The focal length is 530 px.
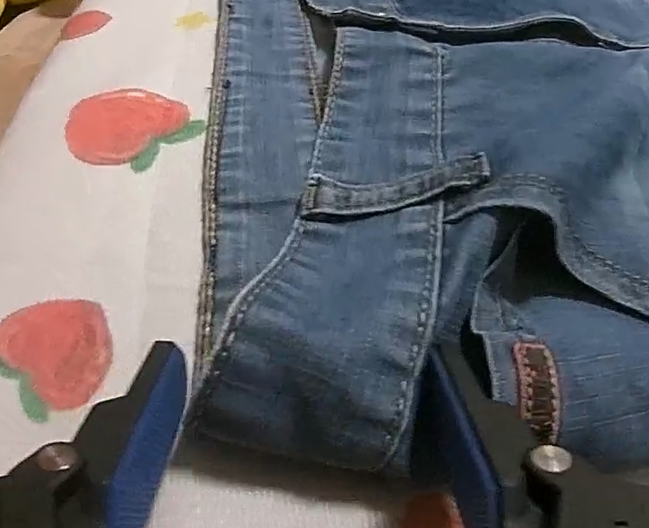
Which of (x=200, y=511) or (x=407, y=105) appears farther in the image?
(x=407, y=105)

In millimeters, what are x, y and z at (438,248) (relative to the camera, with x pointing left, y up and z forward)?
(-29, 4, 137)

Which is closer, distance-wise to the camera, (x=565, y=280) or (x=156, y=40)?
(x=565, y=280)

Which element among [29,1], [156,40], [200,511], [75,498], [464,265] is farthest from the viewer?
[29,1]

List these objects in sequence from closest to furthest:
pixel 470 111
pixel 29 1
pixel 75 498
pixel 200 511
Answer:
1. pixel 75 498
2. pixel 200 511
3. pixel 470 111
4. pixel 29 1

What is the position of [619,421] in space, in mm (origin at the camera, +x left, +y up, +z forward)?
(-71, -39, 112)

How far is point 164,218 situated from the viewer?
0.154 meters

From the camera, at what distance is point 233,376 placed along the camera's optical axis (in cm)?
11.2

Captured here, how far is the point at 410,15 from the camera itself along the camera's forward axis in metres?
0.237

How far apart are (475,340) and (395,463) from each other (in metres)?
0.034

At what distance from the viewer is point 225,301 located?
131mm

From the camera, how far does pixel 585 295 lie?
0.462ft

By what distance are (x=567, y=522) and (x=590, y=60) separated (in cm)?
21.3

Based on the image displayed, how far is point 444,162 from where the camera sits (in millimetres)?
160

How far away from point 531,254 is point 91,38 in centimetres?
20.4

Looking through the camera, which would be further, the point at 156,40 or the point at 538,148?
the point at 156,40

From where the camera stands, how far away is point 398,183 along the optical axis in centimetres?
15.5

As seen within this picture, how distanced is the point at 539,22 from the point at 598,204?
4.99 inches

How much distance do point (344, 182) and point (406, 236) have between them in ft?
0.092

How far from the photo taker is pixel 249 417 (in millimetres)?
111

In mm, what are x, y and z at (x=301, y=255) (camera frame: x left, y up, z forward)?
(6, 2, 136)

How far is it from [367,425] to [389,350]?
17 mm

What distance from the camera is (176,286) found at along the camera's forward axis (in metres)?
0.139
